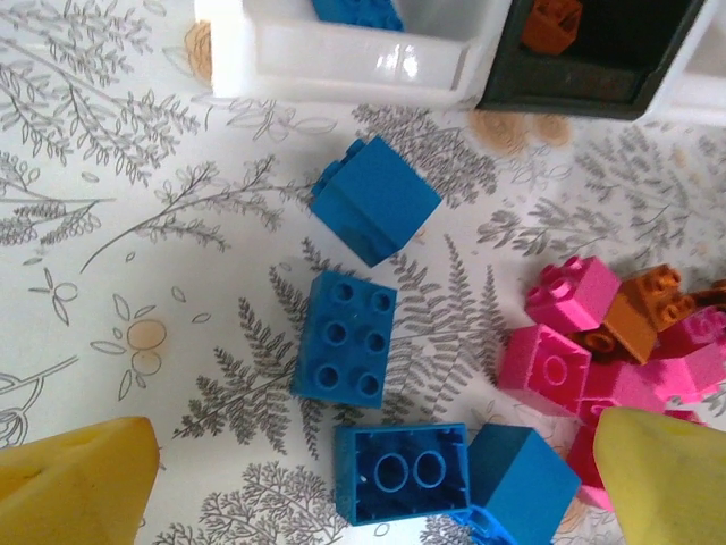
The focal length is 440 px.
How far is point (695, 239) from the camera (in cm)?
30.0
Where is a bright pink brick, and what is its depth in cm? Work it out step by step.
Pixel: (571, 301)
Edges: (540, 276), (607, 310)
Size in pixels = sqrt((607 - 540)^2 + (310 - 276)^2) = 75 px
Real size: about 3.6 cm
Distance from the camera = focal length * real size / size in pixels = 440 * 3.6 / 75 = 21.1 cm
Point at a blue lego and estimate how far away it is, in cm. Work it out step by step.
Pixel: (371, 199)
Edges: (333, 162), (411, 237)
Size in pixels = sqrt((411 - 333)^2 + (237 - 162)^2) = 108 px
Real size: about 4.3 cm
Distance from the camera = focal length * real size / size in pixels = 440 * 4.3 / 108 = 17.5 cm
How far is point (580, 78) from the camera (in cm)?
22.7
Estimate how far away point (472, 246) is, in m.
0.225
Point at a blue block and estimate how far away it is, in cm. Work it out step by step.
Pixel: (397, 471)
Edges: (335, 476), (468, 473)
Size in pixels = sqrt((468 - 335)^2 + (476 - 473)^2) = 133 px
Real size: about 5.1 cm
Distance from the camera = focal length * real size / size in pixels = 440 * 5.1 / 133 = 16.9 cm
